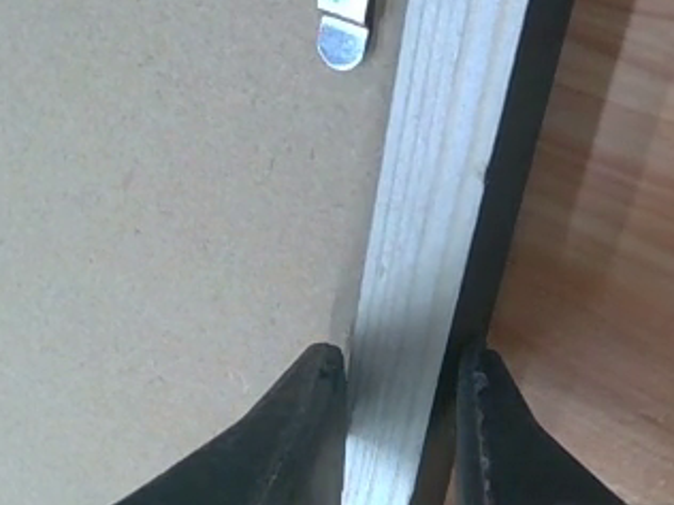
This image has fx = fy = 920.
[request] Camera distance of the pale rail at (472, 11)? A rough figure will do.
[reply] The pale rail at (472, 11) is at a depth of 0.12m.
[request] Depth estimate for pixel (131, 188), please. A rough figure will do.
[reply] The camera is separated from pixel (131, 188) by 0.18m.
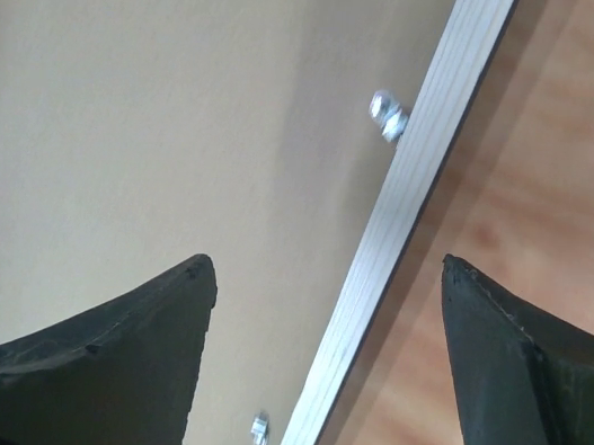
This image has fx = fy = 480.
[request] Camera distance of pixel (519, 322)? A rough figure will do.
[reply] Pixel (519, 322) is at a depth of 0.09m.
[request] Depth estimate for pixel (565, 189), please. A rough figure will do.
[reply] The camera is separated from pixel (565, 189) by 0.15m.
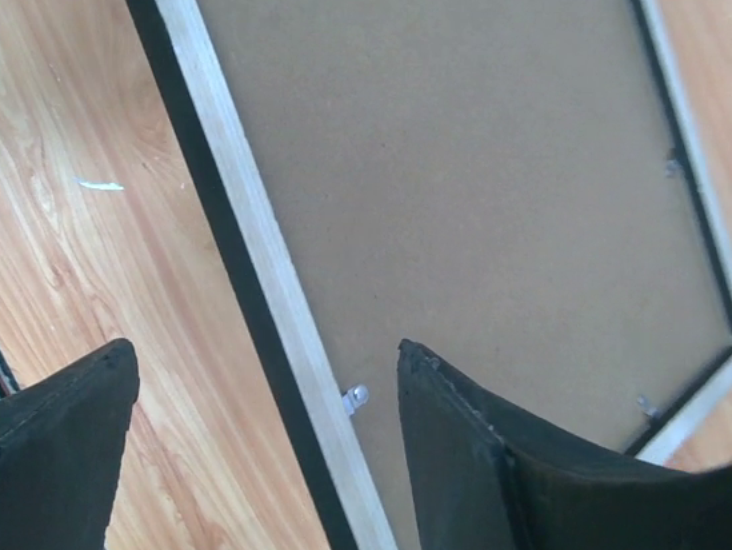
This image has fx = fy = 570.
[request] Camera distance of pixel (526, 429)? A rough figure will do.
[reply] Pixel (526, 429) is at a depth of 0.09m.
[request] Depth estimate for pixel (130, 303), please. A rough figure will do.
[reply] The camera is separated from pixel (130, 303) by 0.37m.
